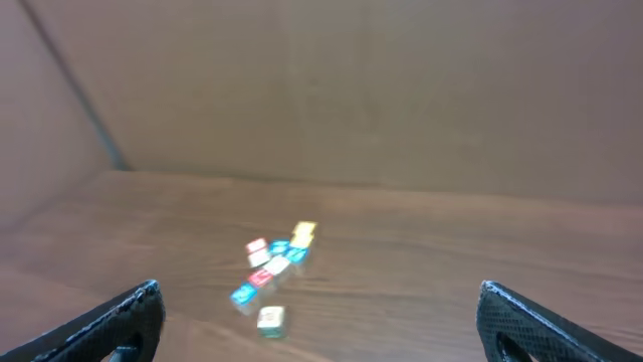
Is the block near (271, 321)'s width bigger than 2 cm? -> Yes.
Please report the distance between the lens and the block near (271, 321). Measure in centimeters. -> That's 44.8 cm.
